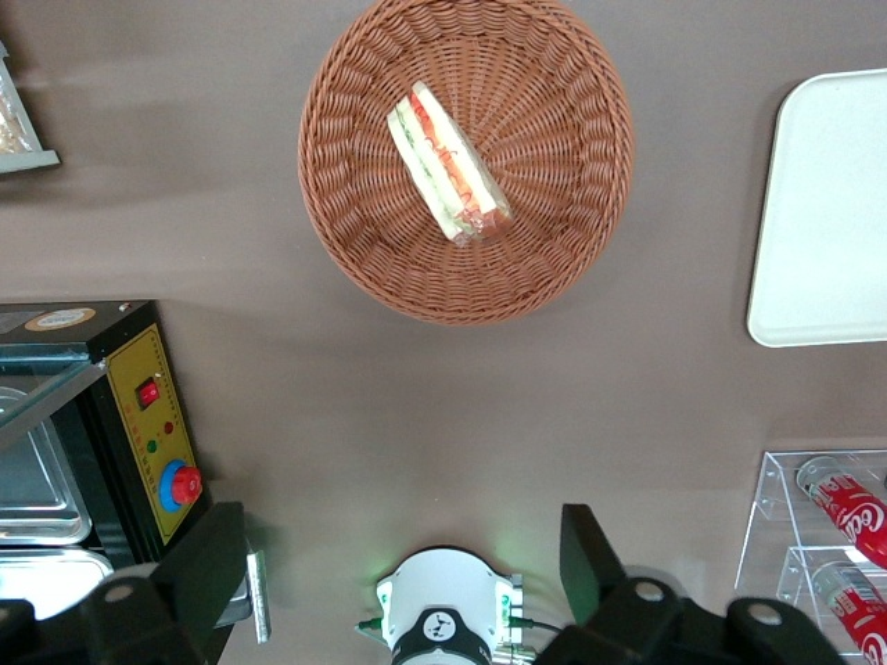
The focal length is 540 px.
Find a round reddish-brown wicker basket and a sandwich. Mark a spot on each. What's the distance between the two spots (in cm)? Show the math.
Round reddish-brown wicker basket: pixel (361, 263), depth ≈ 52.1 cm
Sandwich: pixel (446, 164), depth ≈ 43.3 cm
Offset in the image plane ≈ 10.8 cm
Depth offset = 52.1 - 43.3 = 8.8 cm
Total distance = √(offset in the image plane² + depth offset²) = √(10.8² + 8.8²) = 13.9 cm
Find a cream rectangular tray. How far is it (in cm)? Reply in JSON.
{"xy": [833, 208], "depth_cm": 52.4}
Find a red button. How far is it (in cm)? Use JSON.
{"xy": [148, 394], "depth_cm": 57.1}
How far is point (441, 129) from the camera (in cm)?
44.1
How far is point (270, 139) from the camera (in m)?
0.520
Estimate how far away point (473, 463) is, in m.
0.667
